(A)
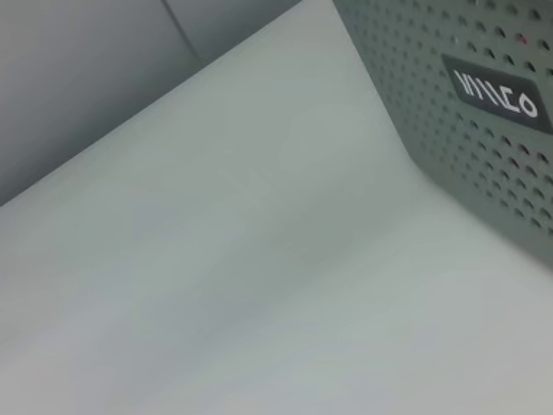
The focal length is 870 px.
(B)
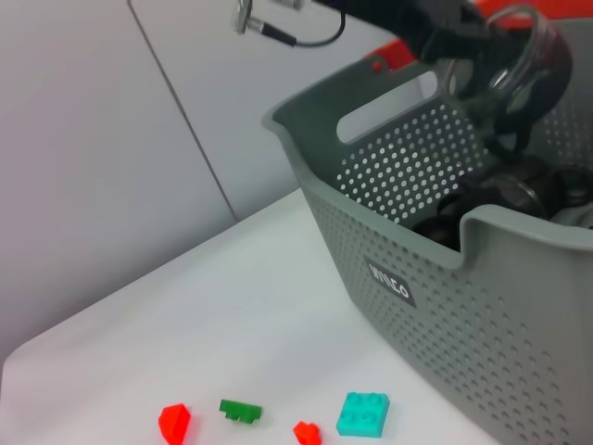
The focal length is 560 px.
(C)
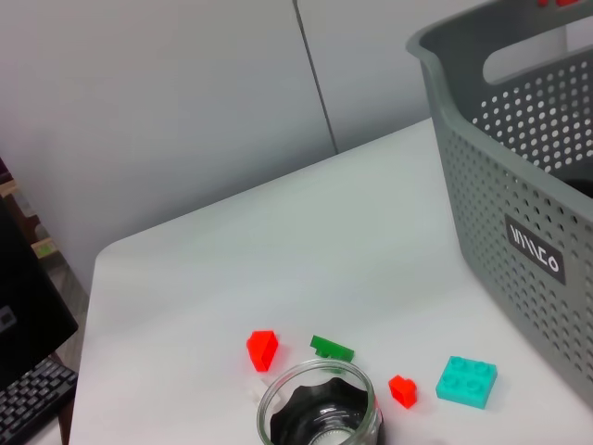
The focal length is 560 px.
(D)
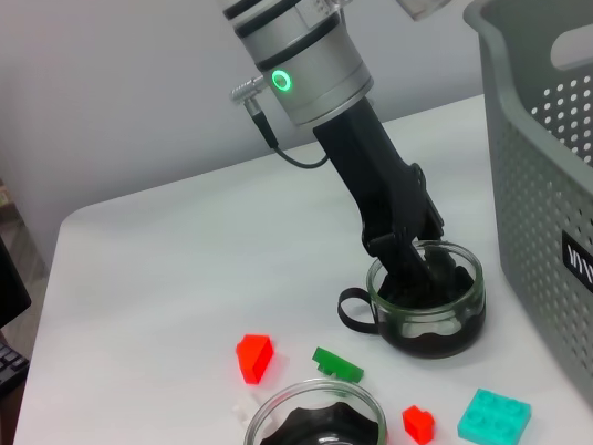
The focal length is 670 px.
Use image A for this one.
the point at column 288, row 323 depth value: 432 millimetres
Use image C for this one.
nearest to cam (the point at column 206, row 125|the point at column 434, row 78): The point at column 434, row 78
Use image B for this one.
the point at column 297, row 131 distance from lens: 485 millimetres
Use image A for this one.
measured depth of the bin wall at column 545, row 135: 297 millimetres
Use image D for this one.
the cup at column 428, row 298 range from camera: 434 millimetres
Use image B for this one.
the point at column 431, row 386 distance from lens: 414 millimetres
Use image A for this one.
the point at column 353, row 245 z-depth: 455 millimetres
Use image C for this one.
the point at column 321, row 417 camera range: 382 millimetres
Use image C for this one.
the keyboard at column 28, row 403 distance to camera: 797 millimetres
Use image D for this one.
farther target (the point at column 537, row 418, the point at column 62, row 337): The point at column 62, row 337
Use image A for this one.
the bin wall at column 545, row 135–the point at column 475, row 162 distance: 71 millimetres
